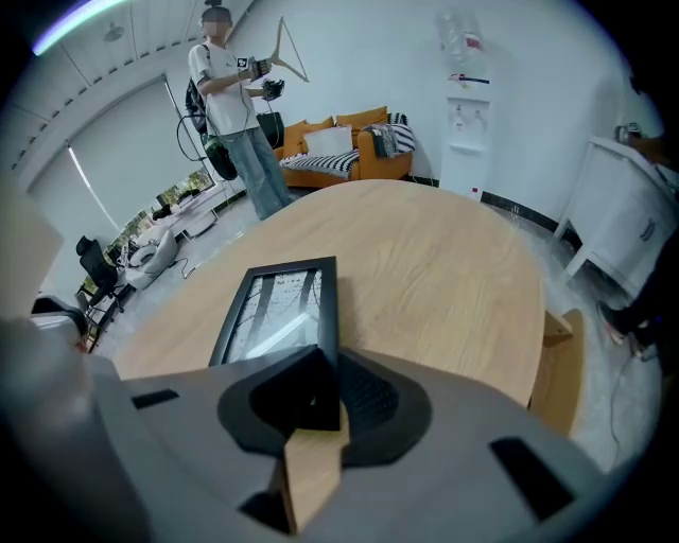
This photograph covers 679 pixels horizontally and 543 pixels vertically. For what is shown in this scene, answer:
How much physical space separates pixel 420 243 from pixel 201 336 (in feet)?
1.08

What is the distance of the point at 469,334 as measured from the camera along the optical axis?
116 millimetres

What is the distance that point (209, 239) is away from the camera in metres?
1.59

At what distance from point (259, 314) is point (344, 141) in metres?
1.38

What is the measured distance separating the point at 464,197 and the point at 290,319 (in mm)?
382

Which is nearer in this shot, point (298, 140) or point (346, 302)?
point (346, 302)

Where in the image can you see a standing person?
(228, 86)

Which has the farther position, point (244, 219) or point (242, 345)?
point (244, 219)

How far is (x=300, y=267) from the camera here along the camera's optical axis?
0.517 feet

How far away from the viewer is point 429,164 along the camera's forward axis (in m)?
1.07

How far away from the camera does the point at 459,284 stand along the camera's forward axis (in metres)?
0.15

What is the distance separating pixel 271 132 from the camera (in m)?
1.62

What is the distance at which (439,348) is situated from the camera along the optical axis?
11.7cm

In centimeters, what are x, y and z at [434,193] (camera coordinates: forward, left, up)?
(28.3, -21.3, 16.4)

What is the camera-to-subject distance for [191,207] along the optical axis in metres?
1.74

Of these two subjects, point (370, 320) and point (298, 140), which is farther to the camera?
point (298, 140)

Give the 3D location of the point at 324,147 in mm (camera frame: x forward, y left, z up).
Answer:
(1069, 63, 966)

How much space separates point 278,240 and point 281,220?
2.99 inches
